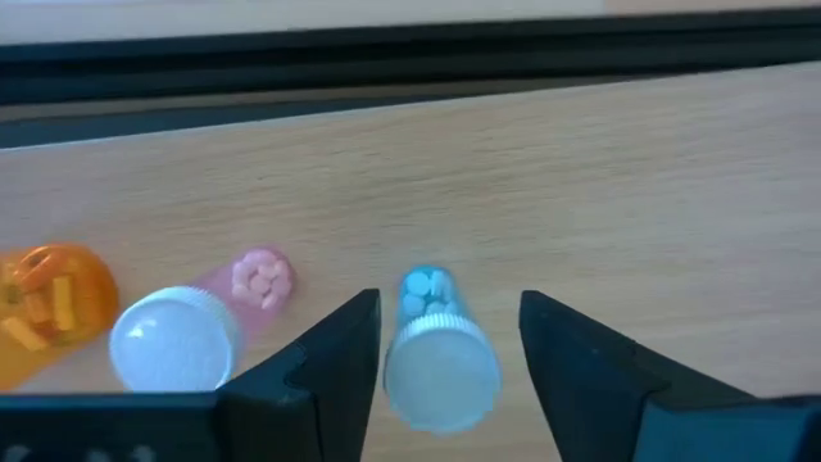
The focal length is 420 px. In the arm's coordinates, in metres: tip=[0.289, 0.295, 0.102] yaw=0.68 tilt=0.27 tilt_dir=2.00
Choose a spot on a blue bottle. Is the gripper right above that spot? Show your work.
Blue bottle: at (436, 348)
Where the gripper would land: (452, 307)
Offset right in the picture ≈ -0.007 m
Offset up in the picture ≈ -0.004 m
Picture right, in the arm's axes = (cos(yaw), sin(yaw)) = (cos(0.68), sin(0.68)) = (0.778, 0.629)
Picture up, in the arm's axes = (-sin(yaw), cos(yaw)) = (-0.629, 0.778)
Move = offset right · picture right + offset up · picture up = -0.007 · (0.778, 0.629) + (-0.004) · (-0.629, 0.778) = (-0.003, -0.008) m
New position = tip + move = (0.289, 0.295) + (-0.003, -0.008) = (0.286, 0.287) m
Length of the move = √((-0.003)² + (-0.008)²) = 0.009 m
Lined up (within 0.02 m)? 0.009 < 0.02, so yes
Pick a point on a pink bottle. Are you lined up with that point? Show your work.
Pink bottle: at (191, 327)
Where the gripper would land: (452, 307)
Offset right in the picture ≈ -0.059 m
Offset up in the picture ≈ 0.002 m
Picture right, in the arm's axes = (cos(yaw), sin(yaw)) = (cos(0.68), sin(0.68)) = (0.778, 0.629)
Picture up, in the arm's axes = (-sin(yaw), cos(yaw)) = (-0.629, 0.778)
Move = offset right · picture right + offset up · picture up = -0.059 · (0.778, 0.629) + 0.002 · (-0.629, 0.778) = (-0.047, -0.036) m
New position = tip + move = (0.289, 0.295) + (-0.047, -0.036) = (0.242, 0.259) m
Length of the move = √((-0.047)² + (-0.036)²) = 0.059 m
Lined up (within 0.02 m)? 0.059 ≥ 0.02, so no
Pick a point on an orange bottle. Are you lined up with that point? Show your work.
Orange bottle: at (45, 315)
Where the gripper would land: (452, 307)
Offset right in the picture ≈ -0.132 m
Offset up in the picture ≈ -0.009 m
Picture right, in the arm's axes = (cos(yaw), sin(yaw)) = (cos(0.68), sin(0.68)) = (0.778, 0.629)
Picture up, in the arm's axes = (-sin(yaw), cos(yaw)) = (-0.629, 0.778)
Move = offset right · picture right + offset up · picture up = -0.132 · (0.778, 0.629) + (-0.009) · (-0.629, 0.778) = (-0.097, -0.090) m
New position = tip + move = (0.289, 0.295) + (-0.097, -0.090) = (0.192, 0.205) m
Length of the move = √((-0.097)² + (-0.090)²) = 0.132 m
Lined up (within 0.02 m)? 0.132 ≥ 0.02, so no
